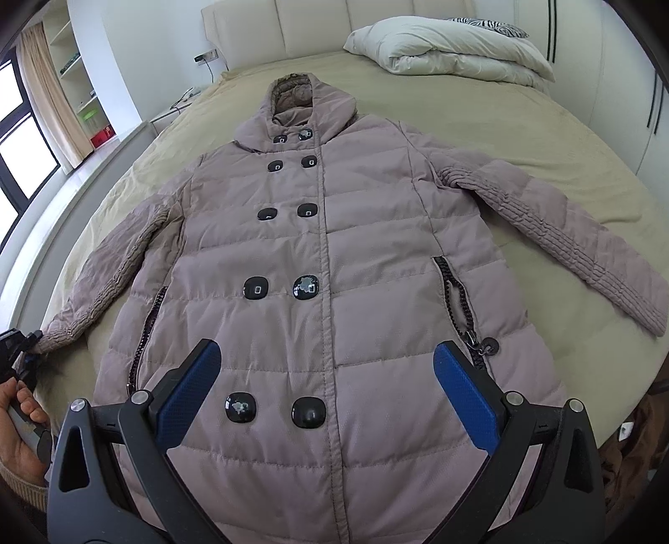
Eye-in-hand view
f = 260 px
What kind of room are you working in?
A bedroom
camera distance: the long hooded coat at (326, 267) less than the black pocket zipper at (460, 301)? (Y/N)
N
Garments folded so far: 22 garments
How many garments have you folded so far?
22 garments
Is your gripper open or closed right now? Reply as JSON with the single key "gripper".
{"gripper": "open"}
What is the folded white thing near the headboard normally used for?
Keeping warm while sleeping
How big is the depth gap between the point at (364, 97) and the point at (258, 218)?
~0.288 m
